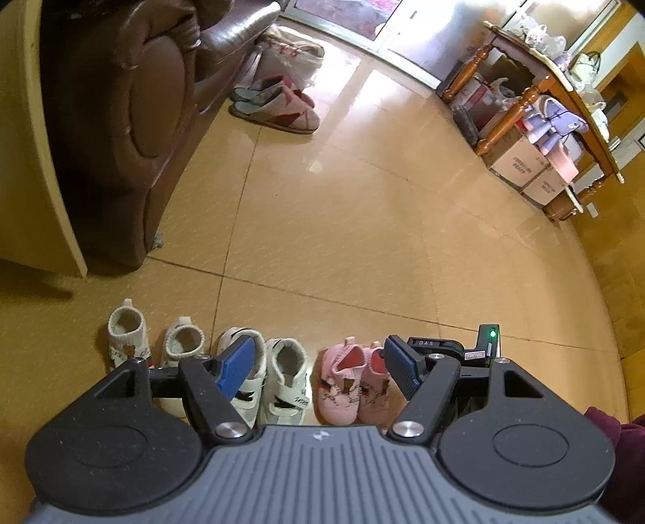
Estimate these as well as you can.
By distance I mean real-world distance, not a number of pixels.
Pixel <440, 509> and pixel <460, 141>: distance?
About 177.3 centimeters.

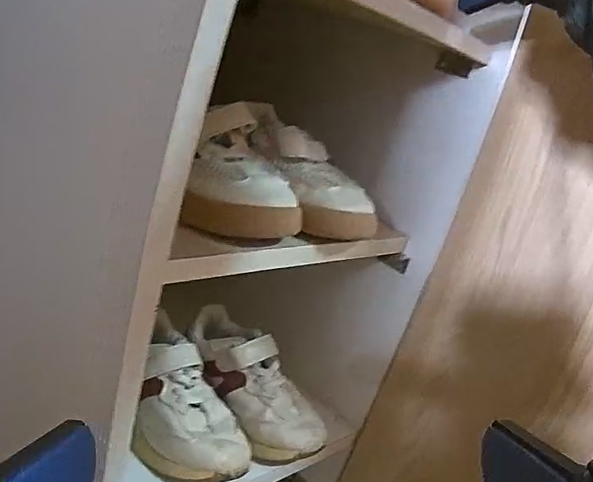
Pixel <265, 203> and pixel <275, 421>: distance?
About 18.5 centimeters.

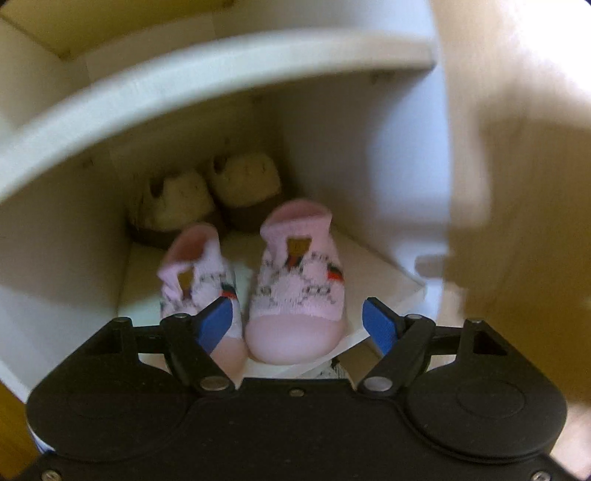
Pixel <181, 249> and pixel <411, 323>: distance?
About 17.5 centimeters.

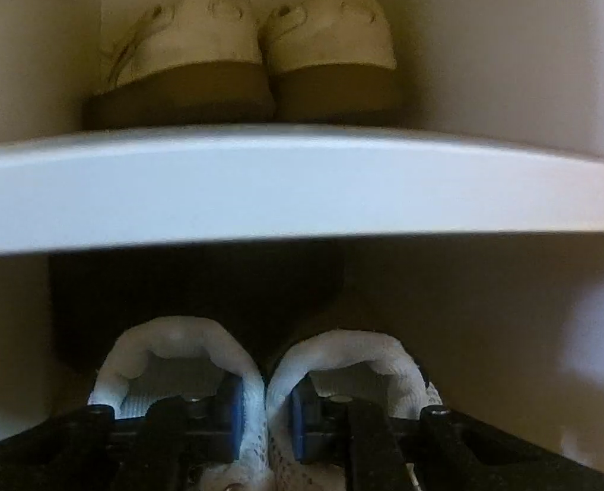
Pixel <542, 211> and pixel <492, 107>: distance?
About 16.5 centimeters.

